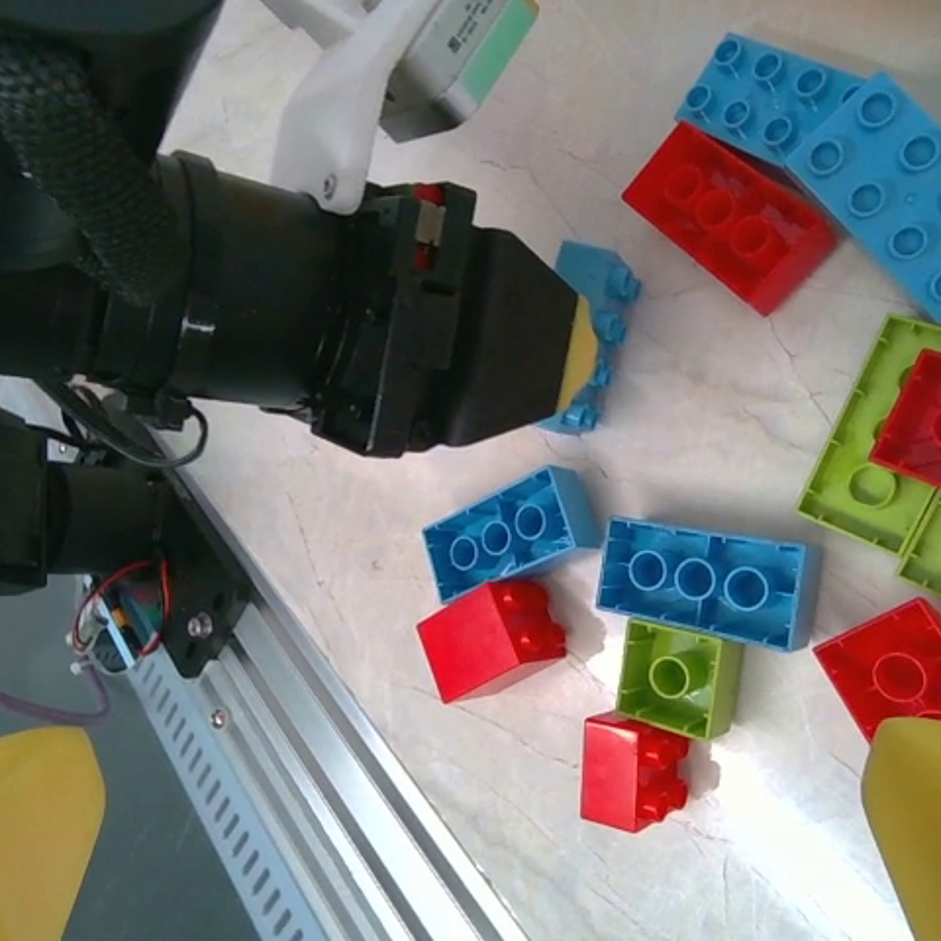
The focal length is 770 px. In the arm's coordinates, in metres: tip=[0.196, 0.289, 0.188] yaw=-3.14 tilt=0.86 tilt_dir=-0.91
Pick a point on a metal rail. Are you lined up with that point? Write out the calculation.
Metal rail: at (340, 785)
Going straight down, the gripper lands at: (815, 669)
Offset right in the image ≈ -0.209 m
Offset up in the image ≈ -0.059 m
Image right, in the arm's axes = (cos(yaw), sin(yaw)) = (cos(-3.14), sin(-3.14)) = (-1.000, -0.002)
Image up, in the arm's axes = (-sin(yaw), cos(yaw)) = (0.002, -1.000)
Move = offset right * image right + offset up * image up = -0.209 * (-1.000, -0.002) + (-0.059) * (0.002, -1.000) = (0.209, 0.059) m
New position = tip + move = (0.196, 0.289) + (0.209, 0.059) = (0.405, 0.348) m
Distance to move = sqrt(0.209^2 + 0.059^2) = 0.217 m
Lined up (within 0.02 m)? 0.217 >= 0.02, so no
